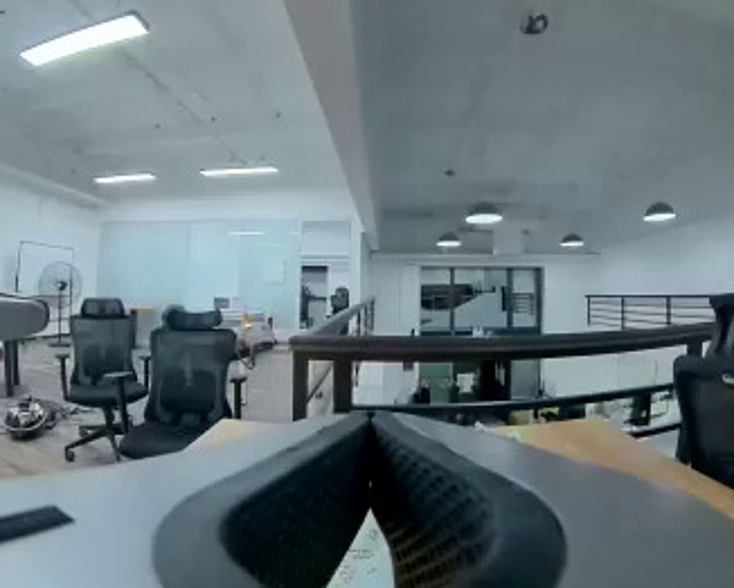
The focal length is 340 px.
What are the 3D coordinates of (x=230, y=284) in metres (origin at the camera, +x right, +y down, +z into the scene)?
(-1.996, -0.102, 4.842)

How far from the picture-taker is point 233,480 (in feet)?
0.234

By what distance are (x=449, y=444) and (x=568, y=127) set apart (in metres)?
4.627

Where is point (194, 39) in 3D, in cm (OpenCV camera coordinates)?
(-161.5, -225.8, 240.7)

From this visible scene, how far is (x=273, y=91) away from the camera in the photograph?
3.247m

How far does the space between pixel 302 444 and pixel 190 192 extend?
236.68 inches

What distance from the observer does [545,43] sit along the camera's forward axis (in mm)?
2307

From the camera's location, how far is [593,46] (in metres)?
2.211

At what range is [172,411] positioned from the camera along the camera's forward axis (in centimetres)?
173.9

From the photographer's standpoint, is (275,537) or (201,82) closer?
(275,537)

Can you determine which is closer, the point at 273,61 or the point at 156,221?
the point at 273,61

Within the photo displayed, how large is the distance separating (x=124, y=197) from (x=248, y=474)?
6731mm

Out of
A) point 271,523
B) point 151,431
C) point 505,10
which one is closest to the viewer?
point 271,523

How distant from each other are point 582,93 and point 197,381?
4281 millimetres

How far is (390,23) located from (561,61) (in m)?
1.685

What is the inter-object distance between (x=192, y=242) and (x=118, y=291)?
1.502 m

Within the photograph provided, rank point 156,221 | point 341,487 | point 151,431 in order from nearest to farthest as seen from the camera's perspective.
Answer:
point 341,487 → point 151,431 → point 156,221

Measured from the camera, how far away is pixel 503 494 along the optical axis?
0.217 feet

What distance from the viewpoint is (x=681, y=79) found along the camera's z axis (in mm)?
2299

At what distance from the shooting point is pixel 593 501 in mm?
60

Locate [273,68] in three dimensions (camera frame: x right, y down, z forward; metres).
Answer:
(-0.964, -2.215, 2.892)

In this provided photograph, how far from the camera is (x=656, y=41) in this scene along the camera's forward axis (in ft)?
6.431
